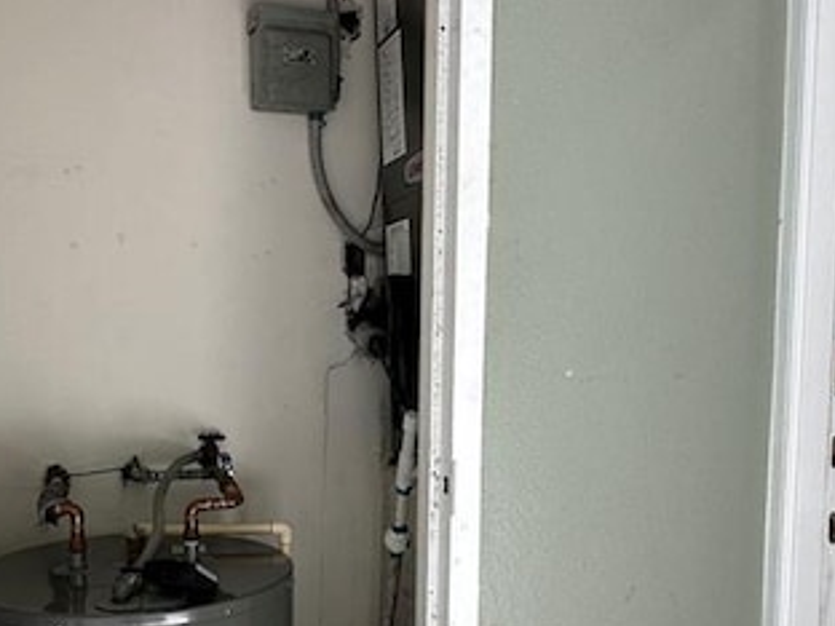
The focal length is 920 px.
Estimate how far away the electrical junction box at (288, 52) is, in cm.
197.3
